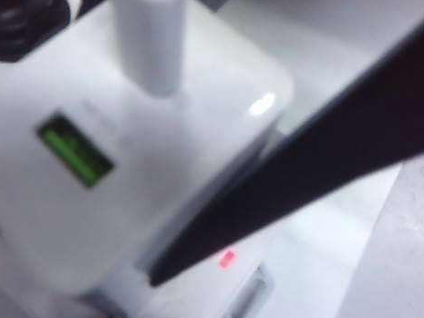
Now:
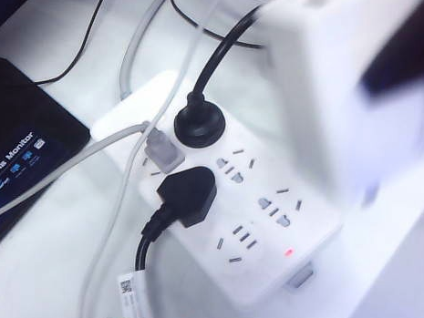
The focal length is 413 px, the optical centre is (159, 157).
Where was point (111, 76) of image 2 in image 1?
out of view
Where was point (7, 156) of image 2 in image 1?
out of view
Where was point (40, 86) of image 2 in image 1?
out of view
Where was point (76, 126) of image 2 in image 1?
out of view
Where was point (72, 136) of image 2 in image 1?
out of view
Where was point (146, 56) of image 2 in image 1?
out of view
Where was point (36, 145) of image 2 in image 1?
out of view
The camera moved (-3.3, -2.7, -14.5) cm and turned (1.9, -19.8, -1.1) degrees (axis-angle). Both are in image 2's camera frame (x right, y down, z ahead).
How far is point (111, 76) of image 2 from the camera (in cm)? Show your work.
In image 1: out of view, so can't triangulate
Depth ≈ 39.5 cm
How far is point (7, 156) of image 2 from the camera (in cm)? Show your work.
In image 1: out of view, so can't triangulate
Depth ≈ 35.6 cm
